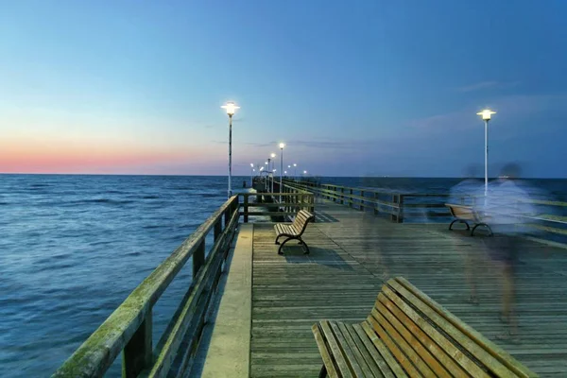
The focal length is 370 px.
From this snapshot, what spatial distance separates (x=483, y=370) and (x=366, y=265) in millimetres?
4958

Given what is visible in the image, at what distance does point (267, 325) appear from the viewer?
3660 millimetres

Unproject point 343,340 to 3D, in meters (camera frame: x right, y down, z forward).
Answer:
(0.39, 0.99, 2.40)

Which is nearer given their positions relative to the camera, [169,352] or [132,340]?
[132,340]

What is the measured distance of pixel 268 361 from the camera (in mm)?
2949

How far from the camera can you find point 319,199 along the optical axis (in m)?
22.7

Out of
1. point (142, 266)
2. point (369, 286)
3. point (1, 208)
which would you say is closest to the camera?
point (369, 286)

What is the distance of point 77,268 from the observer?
496 inches

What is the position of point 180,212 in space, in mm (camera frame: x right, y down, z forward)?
(-9867, 2228, 35375)

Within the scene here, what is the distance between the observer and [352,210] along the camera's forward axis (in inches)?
630

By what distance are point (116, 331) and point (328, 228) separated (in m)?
9.30

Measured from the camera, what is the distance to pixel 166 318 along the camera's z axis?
7074 mm

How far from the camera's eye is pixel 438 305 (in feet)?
6.18

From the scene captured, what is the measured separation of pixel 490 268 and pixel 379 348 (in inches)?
187

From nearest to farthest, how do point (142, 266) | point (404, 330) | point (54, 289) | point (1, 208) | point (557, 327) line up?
1. point (404, 330)
2. point (557, 327)
3. point (54, 289)
4. point (142, 266)
5. point (1, 208)

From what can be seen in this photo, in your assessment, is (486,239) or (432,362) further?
(486,239)

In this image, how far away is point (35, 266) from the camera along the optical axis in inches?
528

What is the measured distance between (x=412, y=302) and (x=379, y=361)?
39 cm

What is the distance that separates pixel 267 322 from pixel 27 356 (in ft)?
16.7

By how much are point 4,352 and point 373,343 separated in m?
7.03

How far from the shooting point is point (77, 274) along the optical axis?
11.7m

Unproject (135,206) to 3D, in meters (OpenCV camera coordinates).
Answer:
(-17.20, 2.03, 42.75)

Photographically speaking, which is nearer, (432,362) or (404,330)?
(432,362)
